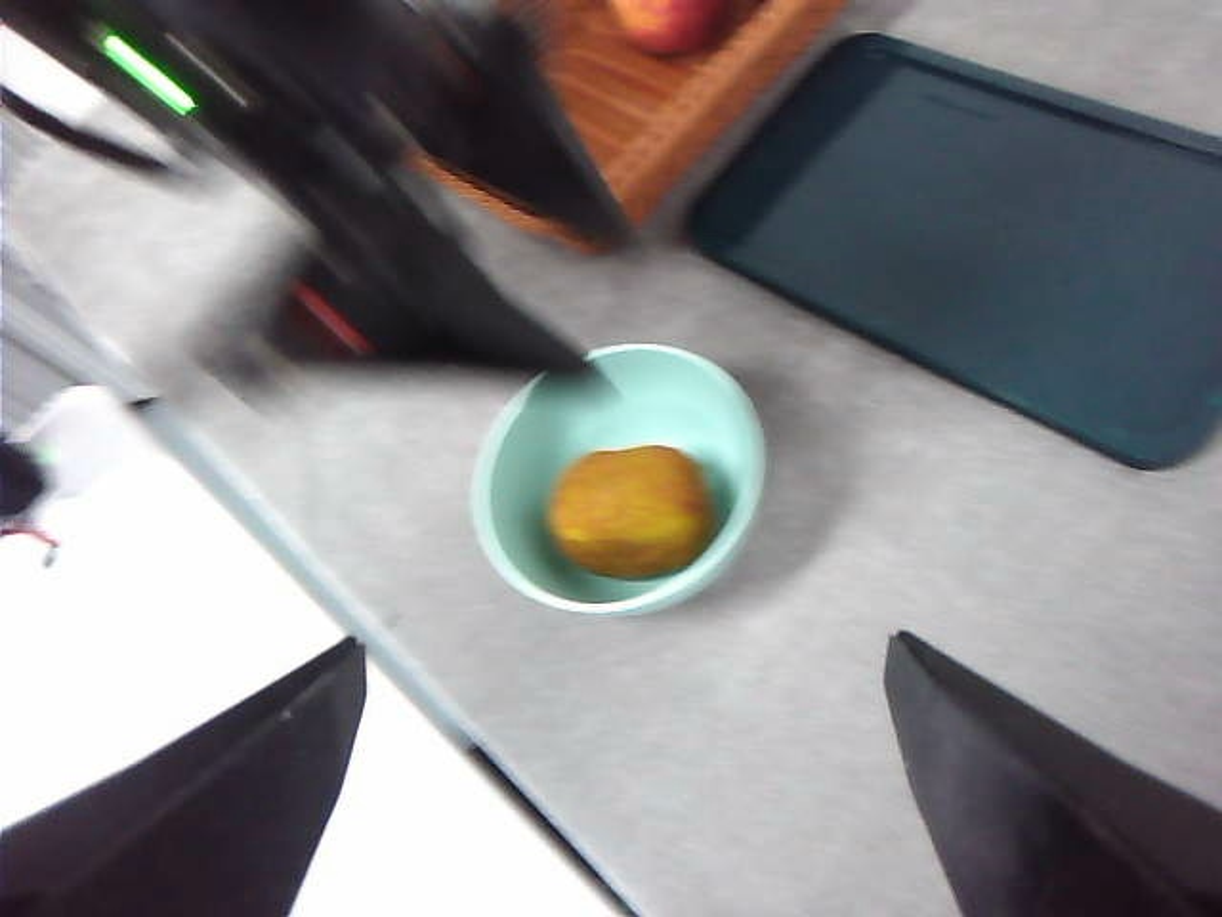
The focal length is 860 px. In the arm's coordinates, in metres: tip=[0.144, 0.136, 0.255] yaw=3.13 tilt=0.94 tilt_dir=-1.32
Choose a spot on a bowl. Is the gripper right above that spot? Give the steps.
Bowl: pixel (652, 392)
Spot straight below the gripper: (830, 846)
Offset right in the picture ≈ -0.056 m
Offset up in the picture ≈ 0.188 m
Picture right, in the arm's axes = (cos(yaw), sin(yaw)) = (cos(3.13), sin(3.13)) = (-1.000, 0.012)
Picture up, in the arm's axes = (-sin(yaw), cos(yaw)) = (-0.012, -1.000)
Move = offset right * picture right + offset up * picture up = -0.056 * (-1.000, 0.012) + 0.188 * (-0.012, -1.000) = (0.054, -0.189) m
New position = tip + move = (0.144, 0.136) + (0.054, -0.189) = (0.198, -0.053) m
Length of the move = sqrt(0.054^2 + (-0.189)^2) = 0.197 m
Lined up (within 0.02 m)? 0.197 >= 0.02, so no
